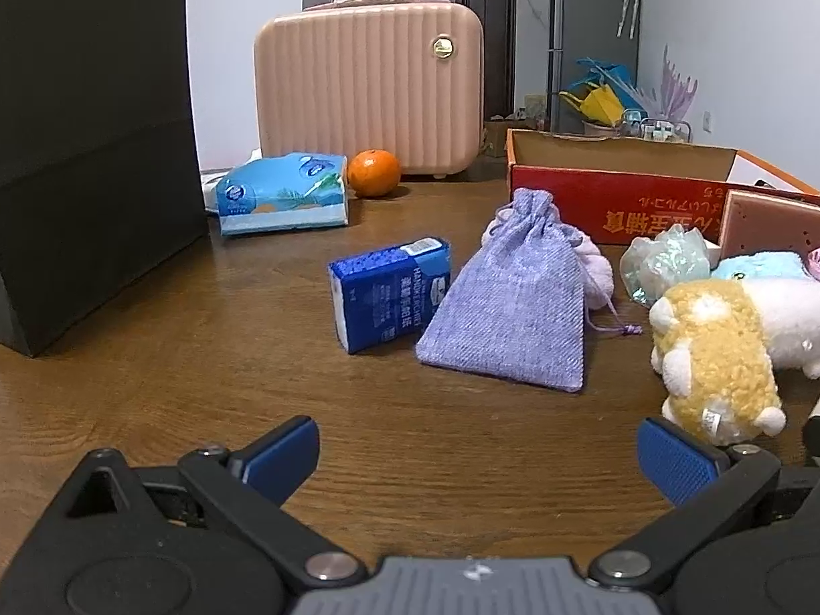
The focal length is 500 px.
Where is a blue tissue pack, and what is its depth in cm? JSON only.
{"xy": [387, 294], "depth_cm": 28.8}
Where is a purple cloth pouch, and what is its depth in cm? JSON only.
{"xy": [510, 316], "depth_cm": 27.5}
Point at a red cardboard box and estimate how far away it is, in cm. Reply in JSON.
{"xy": [622, 189], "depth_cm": 42.8}
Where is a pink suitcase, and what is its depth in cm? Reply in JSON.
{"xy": [373, 71], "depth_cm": 57.6}
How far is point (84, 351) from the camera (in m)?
0.278
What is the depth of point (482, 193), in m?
0.601
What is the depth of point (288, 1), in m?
2.318
